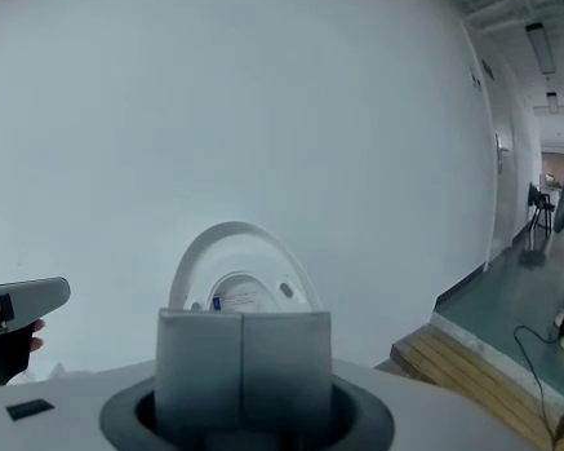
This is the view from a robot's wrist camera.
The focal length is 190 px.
Between the lid at x=185, y=269 and the spot at pixel x=372, y=252, the one lying at greater depth is the spot at pixel x=372, y=252.
Between the spot at pixel x=196, y=137 and the spot at pixel x=350, y=162, the one lying at greater depth is the spot at pixel x=350, y=162.
Between the spot at pixel x=287, y=182 and the spot at pixel x=359, y=202, the one lying at greater depth is the spot at pixel x=359, y=202.
Between the spot at pixel x=332, y=251 and the spot at pixel x=235, y=163, the one lying at greater depth is the spot at pixel x=332, y=251.
The lid at x=185, y=269 and the spot at pixel x=287, y=182 sit about 14.6 in from each other.
The spot at pixel x=359, y=202 and the spot at pixel x=235, y=163 are 17.1 in apart.
